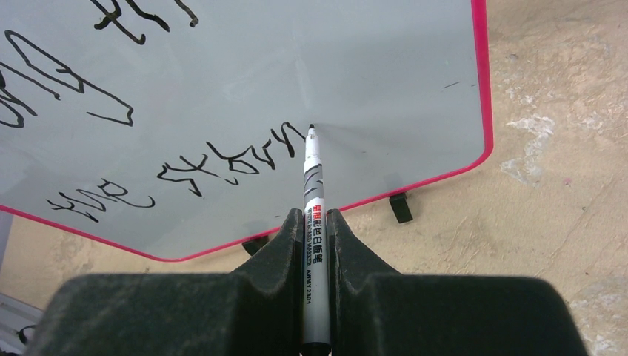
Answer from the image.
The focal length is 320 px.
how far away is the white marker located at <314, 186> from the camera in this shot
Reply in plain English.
About 15.6 cm.

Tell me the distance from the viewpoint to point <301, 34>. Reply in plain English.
I'd estimate 14.8 cm.

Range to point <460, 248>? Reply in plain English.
About 27.0 cm from the camera.

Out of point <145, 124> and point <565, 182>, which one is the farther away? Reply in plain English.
Farther: point <565, 182>

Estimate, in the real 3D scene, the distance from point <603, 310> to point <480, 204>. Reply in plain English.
Best guess: 10.8 cm.

